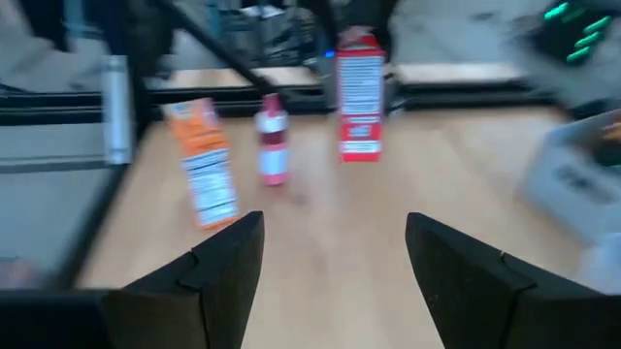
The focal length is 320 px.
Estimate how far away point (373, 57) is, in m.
0.273
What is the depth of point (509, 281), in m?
0.061
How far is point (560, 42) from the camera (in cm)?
284.9
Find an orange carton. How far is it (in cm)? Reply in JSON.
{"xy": [190, 115], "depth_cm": 29.7}
